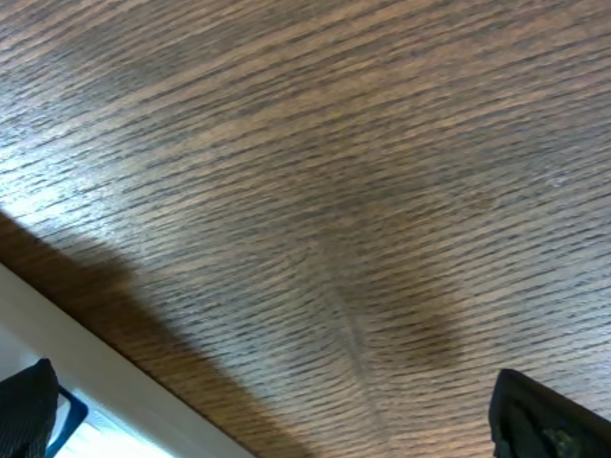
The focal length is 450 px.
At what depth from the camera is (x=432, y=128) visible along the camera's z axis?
9.6 cm

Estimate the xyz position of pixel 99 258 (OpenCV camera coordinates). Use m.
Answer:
(-0.051, 0.007, 0.107)

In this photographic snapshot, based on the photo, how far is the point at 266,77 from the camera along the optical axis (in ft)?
0.311

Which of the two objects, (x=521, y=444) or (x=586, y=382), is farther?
(x=586, y=382)

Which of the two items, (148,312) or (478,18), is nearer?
(478,18)

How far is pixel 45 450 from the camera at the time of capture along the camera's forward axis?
0.291ft

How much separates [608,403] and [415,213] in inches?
2.61

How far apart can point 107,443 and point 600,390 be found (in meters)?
0.115

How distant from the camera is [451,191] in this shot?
10.0cm

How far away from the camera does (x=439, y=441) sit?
11.7 centimetres

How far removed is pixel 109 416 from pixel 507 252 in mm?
96

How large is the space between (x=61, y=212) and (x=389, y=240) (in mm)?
77

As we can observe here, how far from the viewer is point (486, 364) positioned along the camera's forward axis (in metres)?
0.111

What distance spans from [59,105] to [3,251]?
1.59 inches

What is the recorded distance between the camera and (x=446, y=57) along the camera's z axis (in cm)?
9.2

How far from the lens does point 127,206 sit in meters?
0.104

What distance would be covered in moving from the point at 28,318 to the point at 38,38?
6.3 cm

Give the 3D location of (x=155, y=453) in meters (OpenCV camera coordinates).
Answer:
(-0.034, 0.051, 0.100)

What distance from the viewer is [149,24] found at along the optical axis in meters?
0.092

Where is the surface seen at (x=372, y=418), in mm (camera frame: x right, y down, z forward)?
(17, 48, 116)
